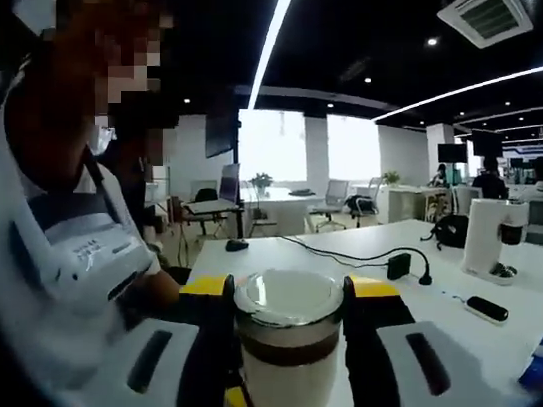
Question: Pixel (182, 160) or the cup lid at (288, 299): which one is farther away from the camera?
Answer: pixel (182, 160)

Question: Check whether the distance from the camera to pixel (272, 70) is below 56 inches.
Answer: Nope

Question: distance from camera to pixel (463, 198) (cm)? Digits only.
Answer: 153

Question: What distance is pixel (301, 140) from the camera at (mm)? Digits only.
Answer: 4958

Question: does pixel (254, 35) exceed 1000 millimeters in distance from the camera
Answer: Yep

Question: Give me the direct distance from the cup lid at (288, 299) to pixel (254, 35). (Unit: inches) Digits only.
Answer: 127

